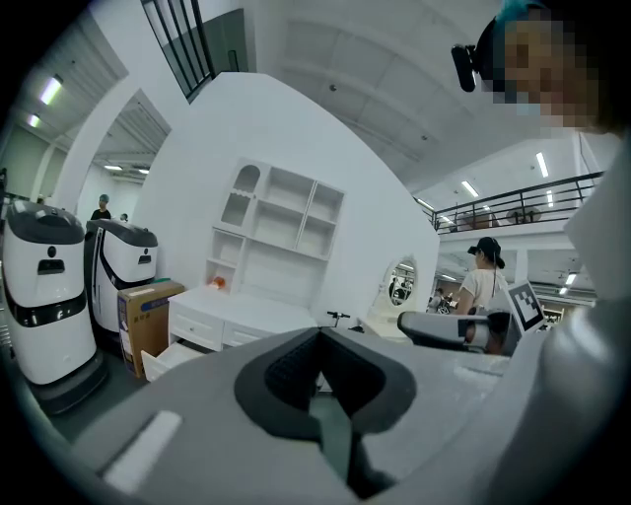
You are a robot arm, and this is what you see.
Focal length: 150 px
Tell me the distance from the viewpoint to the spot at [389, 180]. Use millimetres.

~1620 millimetres

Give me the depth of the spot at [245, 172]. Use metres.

~1.084 metres

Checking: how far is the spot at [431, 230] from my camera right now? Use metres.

~1.772 metres

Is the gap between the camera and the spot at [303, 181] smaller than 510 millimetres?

No

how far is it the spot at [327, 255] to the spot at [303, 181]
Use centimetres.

~69.4 centimetres

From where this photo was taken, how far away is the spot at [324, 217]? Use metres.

~1.449 metres

